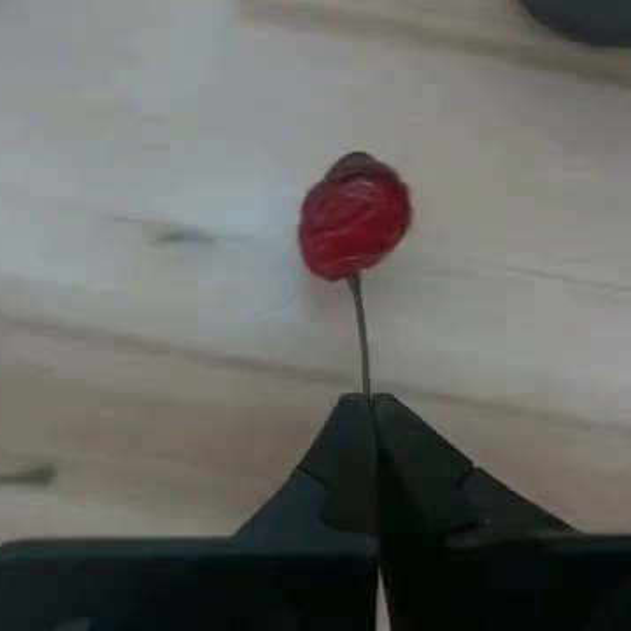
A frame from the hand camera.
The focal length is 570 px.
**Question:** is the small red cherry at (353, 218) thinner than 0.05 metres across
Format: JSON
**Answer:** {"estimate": true}

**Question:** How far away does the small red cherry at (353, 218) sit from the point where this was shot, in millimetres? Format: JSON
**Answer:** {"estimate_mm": 102}

